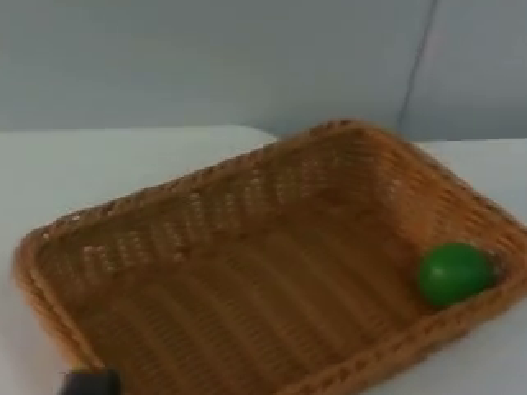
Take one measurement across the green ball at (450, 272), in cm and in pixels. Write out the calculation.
Actual size ≈ 4.6 cm
Edges: (419, 287), (486, 256)
Size in pixels = sqrt((486 - 419)^2 + (287 - 256)^2) = 74 px
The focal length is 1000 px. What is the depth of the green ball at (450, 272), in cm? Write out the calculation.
Distance = focal length * actual size / size in pixels = 1000 * 4.6 / 74 = 62.2 cm
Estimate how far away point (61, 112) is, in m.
0.816
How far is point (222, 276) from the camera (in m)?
0.691
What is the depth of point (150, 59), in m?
0.793
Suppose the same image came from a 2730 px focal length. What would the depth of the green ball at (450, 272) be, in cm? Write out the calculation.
Distance = focal length * actual size / size in pixels = 2730 * 4.6 / 74 = 169.7 cm
